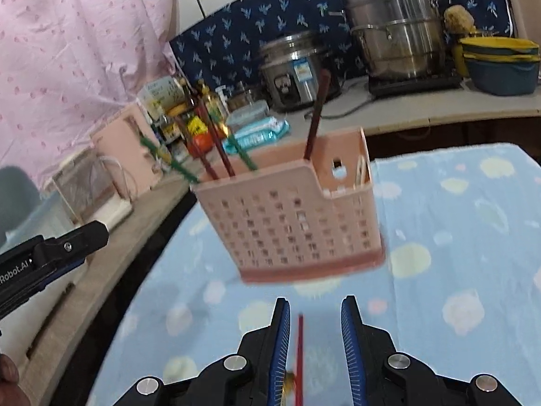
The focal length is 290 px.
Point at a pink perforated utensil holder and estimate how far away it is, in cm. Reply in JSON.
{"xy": [290, 219], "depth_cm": 29.3}
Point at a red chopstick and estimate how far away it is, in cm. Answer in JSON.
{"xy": [298, 378], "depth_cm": 24.6}
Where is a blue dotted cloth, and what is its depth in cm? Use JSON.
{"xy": [495, 279], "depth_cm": 25.5}
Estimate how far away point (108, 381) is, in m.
0.29
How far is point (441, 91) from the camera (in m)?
0.70
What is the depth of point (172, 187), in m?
0.66
